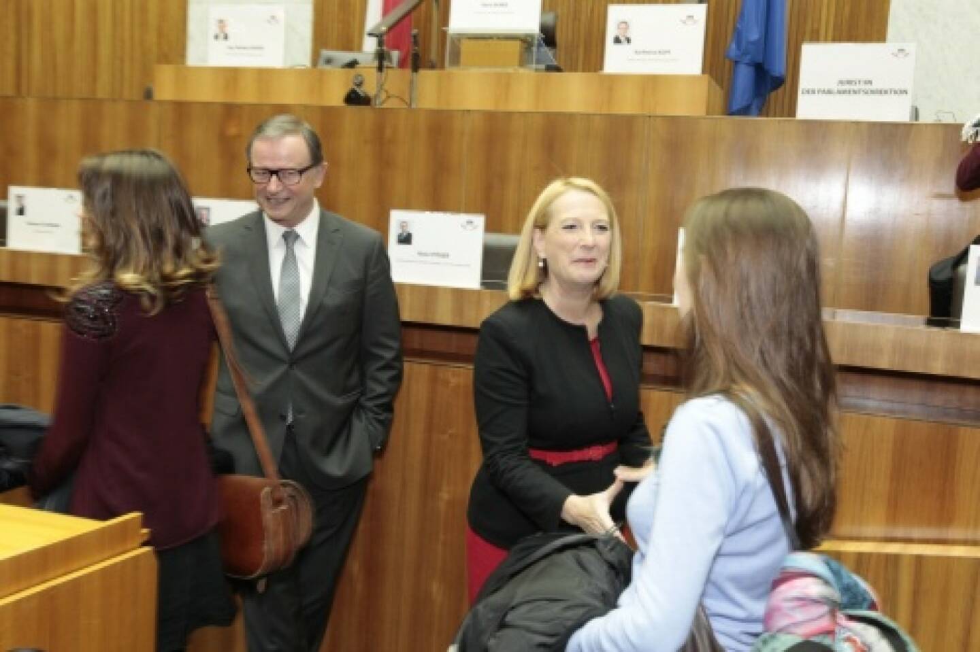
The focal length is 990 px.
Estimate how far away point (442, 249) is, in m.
2.908
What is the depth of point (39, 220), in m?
3.326
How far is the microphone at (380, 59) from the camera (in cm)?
388.9
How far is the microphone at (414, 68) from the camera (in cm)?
400.8
